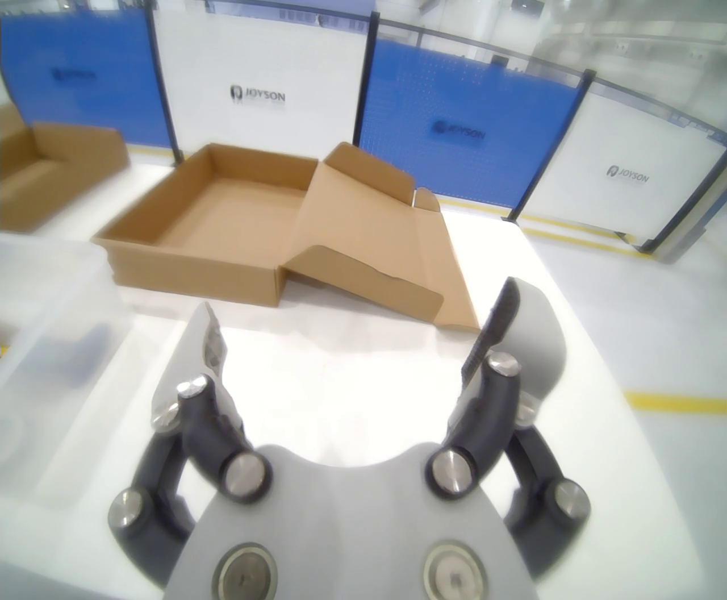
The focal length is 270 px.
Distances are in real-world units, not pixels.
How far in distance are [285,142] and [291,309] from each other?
2276mm

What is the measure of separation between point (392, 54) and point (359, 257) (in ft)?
6.827

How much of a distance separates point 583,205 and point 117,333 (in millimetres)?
3284

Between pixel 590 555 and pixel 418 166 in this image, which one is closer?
pixel 590 555

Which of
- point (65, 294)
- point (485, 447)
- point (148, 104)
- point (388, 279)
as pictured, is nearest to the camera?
point (485, 447)

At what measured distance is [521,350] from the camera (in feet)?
0.245

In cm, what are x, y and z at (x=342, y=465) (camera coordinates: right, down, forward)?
(-1.0, 15.1, 23.6)

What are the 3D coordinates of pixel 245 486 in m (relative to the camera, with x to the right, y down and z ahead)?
(-0.022, 0.041, 0.056)

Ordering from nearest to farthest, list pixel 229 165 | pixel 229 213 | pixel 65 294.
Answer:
pixel 65 294 < pixel 229 213 < pixel 229 165

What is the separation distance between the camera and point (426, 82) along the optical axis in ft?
6.009

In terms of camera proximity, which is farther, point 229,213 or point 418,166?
point 418,166

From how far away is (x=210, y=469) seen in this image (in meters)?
0.063

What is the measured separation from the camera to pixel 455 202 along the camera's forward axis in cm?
244.7

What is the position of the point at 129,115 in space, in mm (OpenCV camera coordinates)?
(-1830, -1446, 2120)

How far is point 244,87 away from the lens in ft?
6.364

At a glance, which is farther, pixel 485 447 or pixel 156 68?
pixel 156 68

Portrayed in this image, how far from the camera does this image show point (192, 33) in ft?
5.687

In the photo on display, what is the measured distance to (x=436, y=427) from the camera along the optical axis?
269 millimetres

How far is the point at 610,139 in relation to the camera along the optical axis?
6.504 feet

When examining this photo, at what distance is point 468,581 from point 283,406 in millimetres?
244

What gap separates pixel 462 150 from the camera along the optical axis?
212.6 cm

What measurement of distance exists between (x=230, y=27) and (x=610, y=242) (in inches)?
145.22

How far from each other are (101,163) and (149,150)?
2.478m
